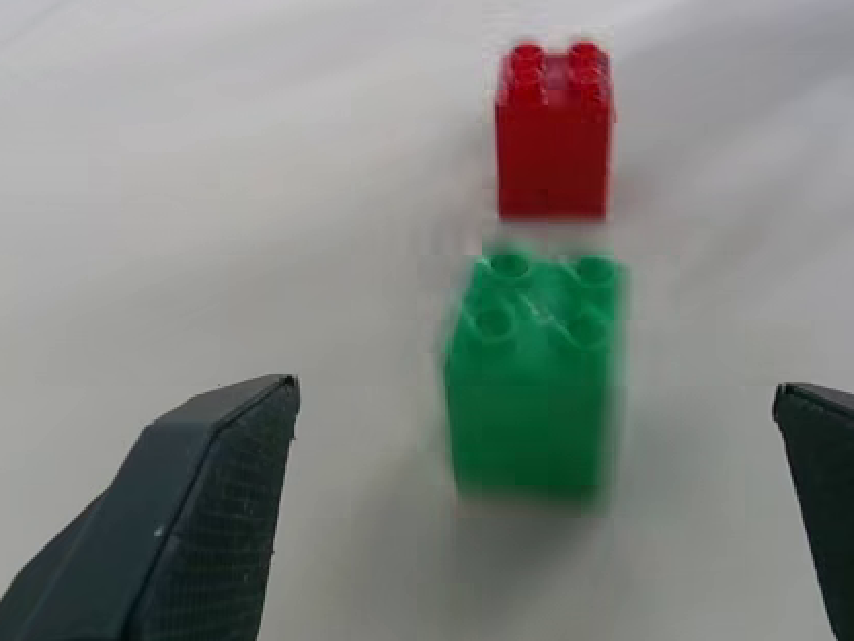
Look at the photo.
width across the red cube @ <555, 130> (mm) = 33
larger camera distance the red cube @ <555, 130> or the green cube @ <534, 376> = red cube
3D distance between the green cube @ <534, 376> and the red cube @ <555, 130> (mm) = 106
